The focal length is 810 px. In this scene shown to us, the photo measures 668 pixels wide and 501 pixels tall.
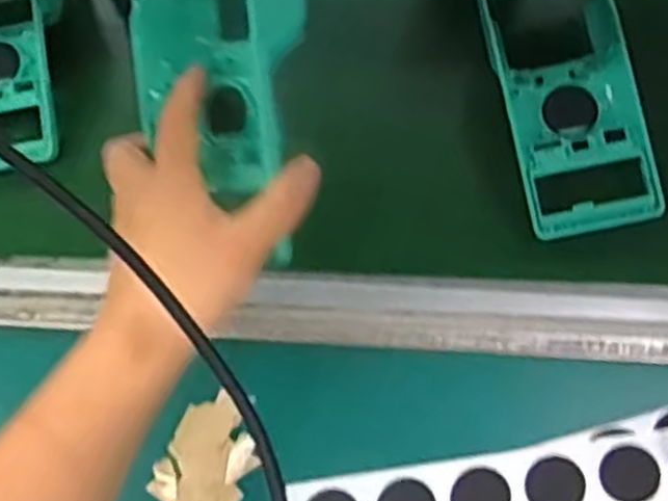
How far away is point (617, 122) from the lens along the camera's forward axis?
1.572 ft

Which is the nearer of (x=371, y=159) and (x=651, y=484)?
(x=651, y=484)

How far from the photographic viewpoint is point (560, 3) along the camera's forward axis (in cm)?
55.2

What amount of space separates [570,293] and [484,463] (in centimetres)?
11.5

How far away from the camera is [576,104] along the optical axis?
19.50 inches

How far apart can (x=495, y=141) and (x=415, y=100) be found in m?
0.07

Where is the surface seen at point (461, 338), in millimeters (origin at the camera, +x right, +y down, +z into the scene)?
(75, 50, 458)

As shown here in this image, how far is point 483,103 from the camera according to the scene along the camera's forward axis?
0.52 m

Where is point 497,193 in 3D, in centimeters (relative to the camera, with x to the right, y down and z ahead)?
(10.3, -3.6, 49.3)

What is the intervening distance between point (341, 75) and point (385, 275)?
15.1 centimetres

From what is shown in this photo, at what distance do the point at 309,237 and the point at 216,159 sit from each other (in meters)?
0.10

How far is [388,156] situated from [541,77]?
11.6 centimetres

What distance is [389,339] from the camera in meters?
0.47

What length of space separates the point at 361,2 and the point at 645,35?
0.683ft

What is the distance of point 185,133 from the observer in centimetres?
42.0

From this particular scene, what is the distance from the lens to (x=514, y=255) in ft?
1.60

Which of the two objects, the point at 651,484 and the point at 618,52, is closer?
the point at 651,484

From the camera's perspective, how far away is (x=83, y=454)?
14.50 inches

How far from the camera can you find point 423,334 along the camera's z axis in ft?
1.52

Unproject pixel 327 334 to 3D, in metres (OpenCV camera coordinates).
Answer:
(0.000, 0.047, 0.475)
